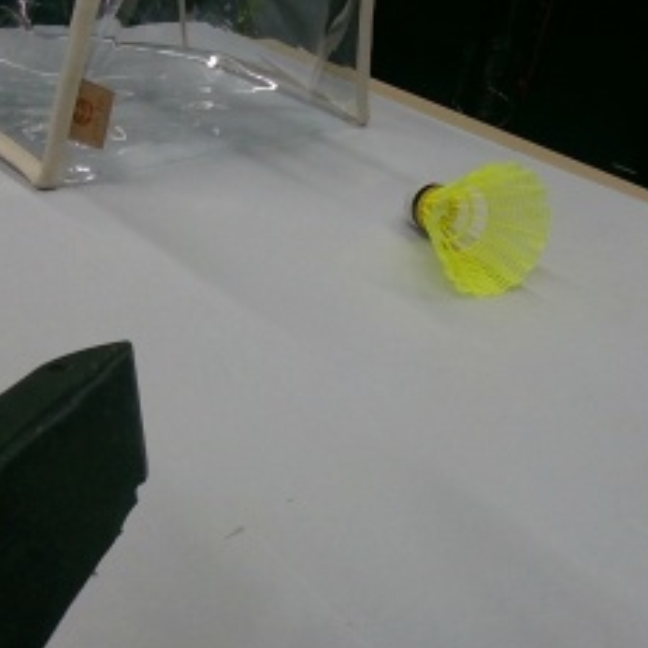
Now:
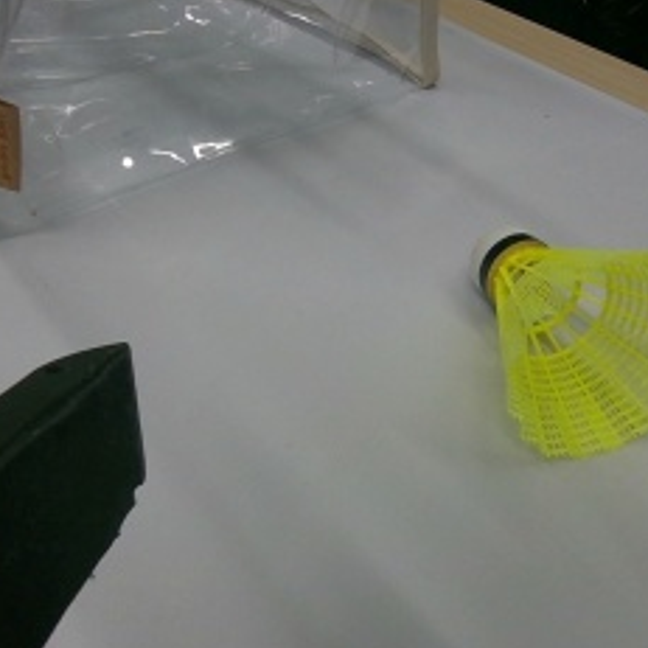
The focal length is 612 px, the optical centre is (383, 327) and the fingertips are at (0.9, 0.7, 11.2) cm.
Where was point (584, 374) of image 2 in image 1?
[477, 261]
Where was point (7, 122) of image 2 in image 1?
[104, 101]
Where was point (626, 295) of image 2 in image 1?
[499, 211]
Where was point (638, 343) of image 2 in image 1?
[507, 239]
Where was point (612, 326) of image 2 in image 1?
[493, 233]
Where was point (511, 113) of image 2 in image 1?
[420, 143]
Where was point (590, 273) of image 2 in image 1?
[477, 198]
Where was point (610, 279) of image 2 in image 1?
[488, 198]
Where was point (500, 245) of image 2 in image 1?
[424, 188]
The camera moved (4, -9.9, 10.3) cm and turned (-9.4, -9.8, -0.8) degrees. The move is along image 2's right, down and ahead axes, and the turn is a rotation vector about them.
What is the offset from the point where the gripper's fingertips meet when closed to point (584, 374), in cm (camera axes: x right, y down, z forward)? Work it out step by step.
Match in image 1: (477, 261)
Lens distortion: small
With the camera's turn undone = (477, 261) rotated by (9.4, 9.8, 0.8) degrees = (595, 153)
Parallax in y = 153 − 374 = -221 px
Pixels from centre = 153 − 327 = -174 px
Depth = (focal length × move down − pixels from centre × move ahead) / parallax = (612 × (-9.9) − (-174) × 10.3) / (-221) = (-6058.8 − (-1792.2)) / (-221) = -4266.6 / (-221) = 19.3 cm
Right of the camera = (x − centre x) × depth / focal length = (584 − 383) × 19.3 / 612 = 6.3 cm
Down from the camera = (y − centre y) × depth / focal length = (374 − 327) × 19.3 / 612 = 1.5 cm
From the fingertips = (right, down, depth) − fingertips = (6.3, 1.5, 19.3) − (0.9, 0.7, 11.2) = (5.4, 0.8, 8.1) cm
Would the fingertips close on that exact spot? no
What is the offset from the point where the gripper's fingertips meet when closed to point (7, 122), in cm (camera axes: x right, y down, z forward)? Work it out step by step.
Match in image 1: (104, 101)
Lens distortion: small
With the camera's turn undone = (104, 101) rotated by (9.4, 9.8, 0.8) degrees = (210, -6)
Parallax in x = 210 − 7 = 203 px
Pixels from centre = 210 − 383 = -173 px
Depth = (focal length × move right − pixels from centre × move ahead) / parallax = (612 × 4 − (-173) × 10.3) / 203 = (2448 − (-1781.9)) / 203 = 4229.9 / 203 = 20.8 cm
Right of the camera ≈ -12.9 cm
Down from the camera ≈ -7.1 cm
From the fingertips = (right, down, depth) − fingertips = (-12.9, -7.1, 20.8) − (0.9, 0.7, 11.2) = (-13.8, -7.8, 9.6) cm
Would the fingertips close on that exact spot? no
